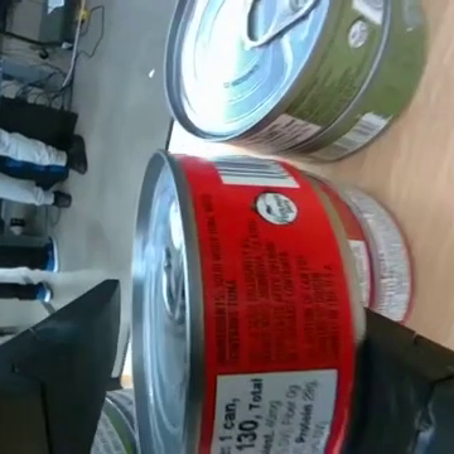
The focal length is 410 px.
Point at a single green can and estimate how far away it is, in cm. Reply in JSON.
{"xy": [300, 68], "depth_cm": 12.5}
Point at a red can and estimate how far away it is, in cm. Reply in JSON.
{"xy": [250, 317], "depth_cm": 7.7}
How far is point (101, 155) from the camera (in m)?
2.32
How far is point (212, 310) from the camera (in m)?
0.08
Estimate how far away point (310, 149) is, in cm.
16.3
